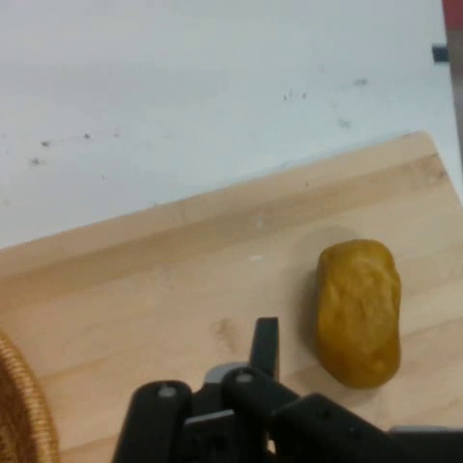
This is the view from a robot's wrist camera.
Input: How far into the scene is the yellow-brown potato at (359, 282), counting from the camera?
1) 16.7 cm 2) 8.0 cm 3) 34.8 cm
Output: 3
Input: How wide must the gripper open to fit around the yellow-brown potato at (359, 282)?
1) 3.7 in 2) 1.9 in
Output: 2
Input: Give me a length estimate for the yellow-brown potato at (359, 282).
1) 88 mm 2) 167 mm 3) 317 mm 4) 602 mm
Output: 1
